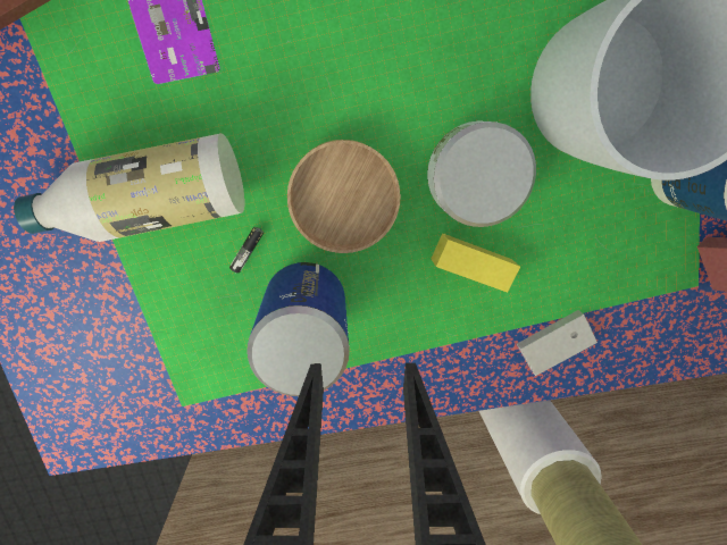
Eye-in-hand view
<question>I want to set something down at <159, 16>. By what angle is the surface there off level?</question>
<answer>0 deg</answer>
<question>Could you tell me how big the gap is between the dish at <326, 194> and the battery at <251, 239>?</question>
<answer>3.1 cm</answer>
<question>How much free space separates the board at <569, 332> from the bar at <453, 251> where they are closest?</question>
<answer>6.8 cm</answer>
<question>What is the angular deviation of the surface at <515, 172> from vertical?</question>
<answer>90 deg</answer>
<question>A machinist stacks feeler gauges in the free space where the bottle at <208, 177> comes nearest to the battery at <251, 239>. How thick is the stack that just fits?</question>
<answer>2.4 cm</answer>
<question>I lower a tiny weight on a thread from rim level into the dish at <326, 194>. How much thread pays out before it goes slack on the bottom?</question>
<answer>1.7 cm</answer>
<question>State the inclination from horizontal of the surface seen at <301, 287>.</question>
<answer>90 deg</answer>
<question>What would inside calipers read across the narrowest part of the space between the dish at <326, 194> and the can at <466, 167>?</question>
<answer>2.7 cm</answer>
